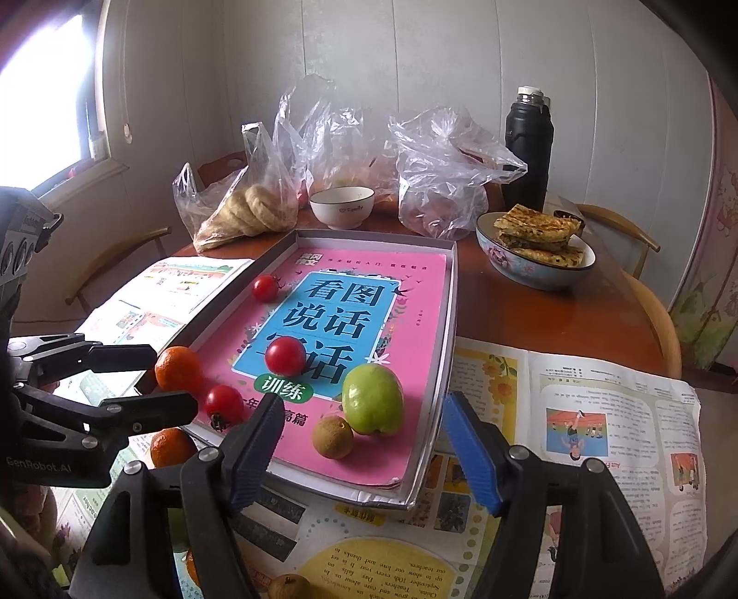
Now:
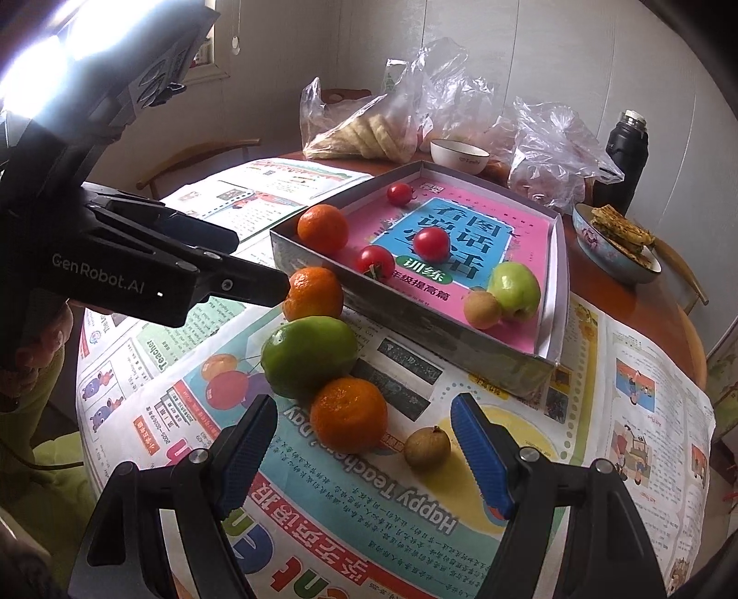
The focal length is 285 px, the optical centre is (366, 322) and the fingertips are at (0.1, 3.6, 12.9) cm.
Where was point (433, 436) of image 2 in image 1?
[285, 587]
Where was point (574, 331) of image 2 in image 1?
[482, 401]
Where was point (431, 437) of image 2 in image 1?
[283, 588]
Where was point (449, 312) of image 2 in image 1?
[296, 450]
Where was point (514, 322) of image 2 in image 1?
[381, 436]
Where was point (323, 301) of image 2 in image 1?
[176, 462]
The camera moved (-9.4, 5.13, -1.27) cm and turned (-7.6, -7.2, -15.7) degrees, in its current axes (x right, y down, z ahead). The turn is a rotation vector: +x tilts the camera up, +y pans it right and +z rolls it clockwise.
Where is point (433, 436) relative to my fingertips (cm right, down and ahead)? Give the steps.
In image 1: (285, 587)
Lens distortion: too large to triangulate
Depth by eye ≈ 12.6 cm
Right of the camera ≈ 3.3 cm
Down from the camera ≈ 5.5 cm
Offset = (right, down, depth) − fingertips = (3.3, 5.5, 12.6) − (0.1, 3.6, 12.9) = (3.2, 1.9, -0.3) cm
Between the fingers? maybe
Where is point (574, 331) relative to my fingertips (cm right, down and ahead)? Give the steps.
In image 1: (482, 401)
Lens distortion: too large to triangulate
Depth by eye ≈ 21.0 cm
Right of the camera ≈ 19.2 cm
Down from the camera ≈ 0.9 cm
Offset = (right, down, depth) − fingertips = (19.2, 0.9, 21.0) − (0.1, 3.6, 12.9) = (19.1, -2.7, 8.1) cm
Between the fingers? no
